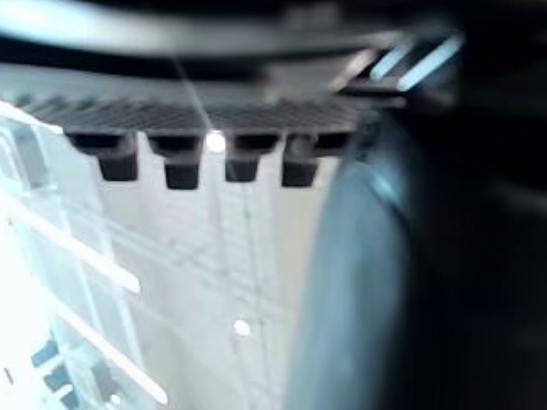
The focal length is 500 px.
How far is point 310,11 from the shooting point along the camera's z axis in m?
0.053

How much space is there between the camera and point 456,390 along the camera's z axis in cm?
5.4

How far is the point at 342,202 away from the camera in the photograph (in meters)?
0.067

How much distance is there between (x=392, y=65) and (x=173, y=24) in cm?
2.5

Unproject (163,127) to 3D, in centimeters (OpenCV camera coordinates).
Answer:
(-1.8, -1.2, 8.0)

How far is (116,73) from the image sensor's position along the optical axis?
0.062 metres

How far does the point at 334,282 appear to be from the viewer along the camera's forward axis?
0.068 metres

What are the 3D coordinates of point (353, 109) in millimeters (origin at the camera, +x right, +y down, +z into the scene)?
(11, -13, 71)

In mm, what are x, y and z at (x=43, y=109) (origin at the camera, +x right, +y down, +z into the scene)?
(-35, -14, 73)

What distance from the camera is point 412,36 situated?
0.057 meters

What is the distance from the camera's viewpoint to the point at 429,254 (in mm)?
55

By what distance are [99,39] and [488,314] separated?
5.1 centimetres

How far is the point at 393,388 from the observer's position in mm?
57

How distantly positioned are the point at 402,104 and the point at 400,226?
15 mm

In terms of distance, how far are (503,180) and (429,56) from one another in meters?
0.016

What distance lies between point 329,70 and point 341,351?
0.035 metres

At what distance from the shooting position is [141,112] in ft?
0.243
